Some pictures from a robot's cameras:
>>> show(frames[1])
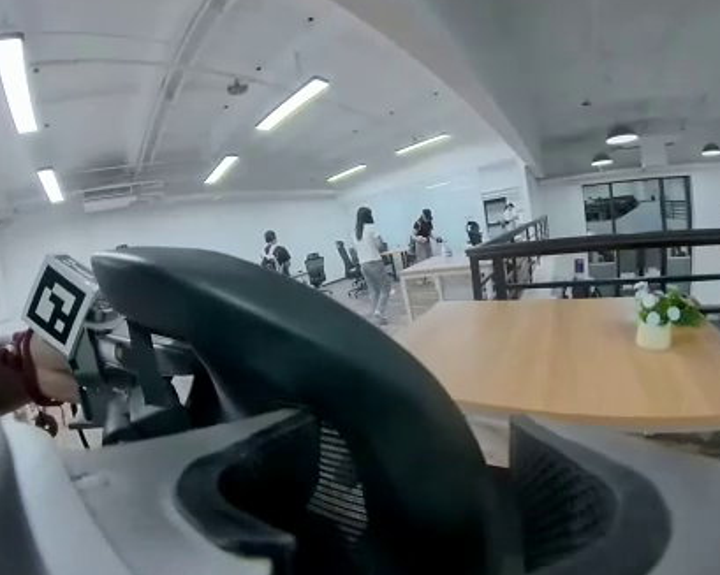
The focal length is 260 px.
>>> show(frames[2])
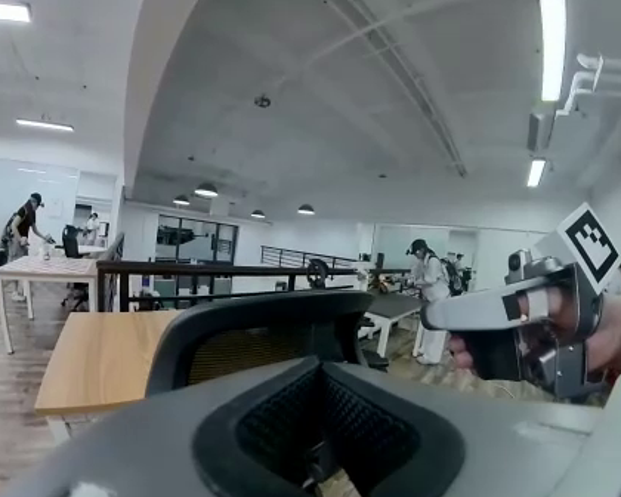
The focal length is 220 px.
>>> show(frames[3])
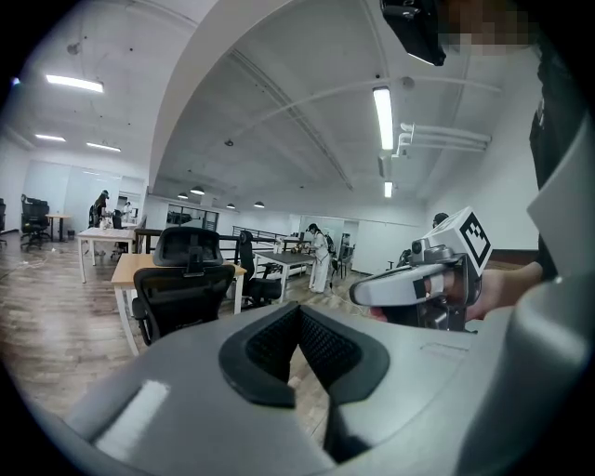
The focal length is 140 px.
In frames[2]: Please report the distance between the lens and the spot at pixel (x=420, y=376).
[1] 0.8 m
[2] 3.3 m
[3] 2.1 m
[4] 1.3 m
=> 3
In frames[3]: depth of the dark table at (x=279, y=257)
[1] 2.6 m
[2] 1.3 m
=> 1
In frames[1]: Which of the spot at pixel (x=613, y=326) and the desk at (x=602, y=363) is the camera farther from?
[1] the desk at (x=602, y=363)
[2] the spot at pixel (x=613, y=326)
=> 2
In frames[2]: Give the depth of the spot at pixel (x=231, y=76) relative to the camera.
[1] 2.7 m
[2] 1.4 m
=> 1
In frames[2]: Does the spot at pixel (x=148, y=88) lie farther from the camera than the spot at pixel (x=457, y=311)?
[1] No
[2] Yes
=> 2
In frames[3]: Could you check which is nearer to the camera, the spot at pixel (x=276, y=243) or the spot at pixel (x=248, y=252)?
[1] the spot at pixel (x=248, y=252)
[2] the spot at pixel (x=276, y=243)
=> 1
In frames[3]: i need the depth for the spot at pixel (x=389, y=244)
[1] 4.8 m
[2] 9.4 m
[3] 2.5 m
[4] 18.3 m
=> 1
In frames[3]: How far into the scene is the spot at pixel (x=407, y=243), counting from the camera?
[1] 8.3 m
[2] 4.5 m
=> 2
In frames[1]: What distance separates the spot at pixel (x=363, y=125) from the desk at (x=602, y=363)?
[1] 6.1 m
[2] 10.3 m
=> 1
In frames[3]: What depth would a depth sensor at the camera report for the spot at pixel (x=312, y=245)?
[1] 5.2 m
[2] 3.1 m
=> 2
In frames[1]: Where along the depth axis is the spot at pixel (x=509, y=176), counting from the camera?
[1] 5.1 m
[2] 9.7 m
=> 1
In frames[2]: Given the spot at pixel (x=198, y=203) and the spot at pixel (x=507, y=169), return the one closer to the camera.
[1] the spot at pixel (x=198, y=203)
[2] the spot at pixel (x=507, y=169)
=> 2
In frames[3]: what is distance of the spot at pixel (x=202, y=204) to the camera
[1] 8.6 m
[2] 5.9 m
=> 2
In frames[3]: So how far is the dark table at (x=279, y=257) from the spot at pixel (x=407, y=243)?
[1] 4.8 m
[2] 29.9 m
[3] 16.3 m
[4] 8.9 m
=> 1
